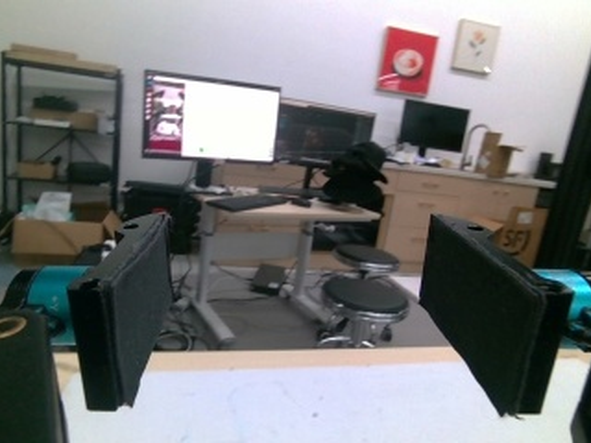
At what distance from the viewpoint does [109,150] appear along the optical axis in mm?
2997

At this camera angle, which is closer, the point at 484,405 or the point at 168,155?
the point at 484,405

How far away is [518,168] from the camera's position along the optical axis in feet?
13.707

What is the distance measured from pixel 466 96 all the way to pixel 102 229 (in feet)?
10.972

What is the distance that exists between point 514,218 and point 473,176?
467 mm

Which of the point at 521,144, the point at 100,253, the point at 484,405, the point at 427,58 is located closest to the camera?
the point at 484,405

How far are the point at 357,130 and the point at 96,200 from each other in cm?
197.7

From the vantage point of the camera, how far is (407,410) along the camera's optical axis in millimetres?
499

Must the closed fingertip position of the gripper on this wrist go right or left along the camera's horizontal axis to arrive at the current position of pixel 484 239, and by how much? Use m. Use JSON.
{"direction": "right", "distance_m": 0.044}

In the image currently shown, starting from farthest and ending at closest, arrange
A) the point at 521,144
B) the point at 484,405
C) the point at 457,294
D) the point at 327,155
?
the point at 521,144
the point at 327,155
the point at 484,405
the point at 457,294

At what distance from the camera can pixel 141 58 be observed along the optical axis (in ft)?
9.322

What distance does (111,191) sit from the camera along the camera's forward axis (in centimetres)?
281.5

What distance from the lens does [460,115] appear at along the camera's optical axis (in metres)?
3.675

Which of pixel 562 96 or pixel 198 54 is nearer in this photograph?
pixel 198 54

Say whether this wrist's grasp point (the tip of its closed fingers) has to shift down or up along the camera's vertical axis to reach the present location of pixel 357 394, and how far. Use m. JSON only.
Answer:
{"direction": "down", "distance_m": 0.211}

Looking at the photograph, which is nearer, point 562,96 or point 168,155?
point 168,155

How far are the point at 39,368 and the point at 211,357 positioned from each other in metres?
0.535

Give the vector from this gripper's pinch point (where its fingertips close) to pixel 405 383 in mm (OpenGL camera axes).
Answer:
(149, -212, -444)

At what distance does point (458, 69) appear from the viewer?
3.768m

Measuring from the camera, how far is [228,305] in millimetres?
2280

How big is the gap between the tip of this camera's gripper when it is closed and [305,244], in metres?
2.156

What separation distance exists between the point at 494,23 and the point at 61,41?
362.7cm

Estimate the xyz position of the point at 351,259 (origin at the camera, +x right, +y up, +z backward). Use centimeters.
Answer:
(26.0, -17.9, -192.4)

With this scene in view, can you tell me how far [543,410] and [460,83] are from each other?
3764 mm

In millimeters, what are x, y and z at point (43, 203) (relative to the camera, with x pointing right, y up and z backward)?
(-1559, 108, -2338)

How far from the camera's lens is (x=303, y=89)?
3315 millimetres

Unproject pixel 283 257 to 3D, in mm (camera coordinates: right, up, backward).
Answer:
(-73, -204, -2277)
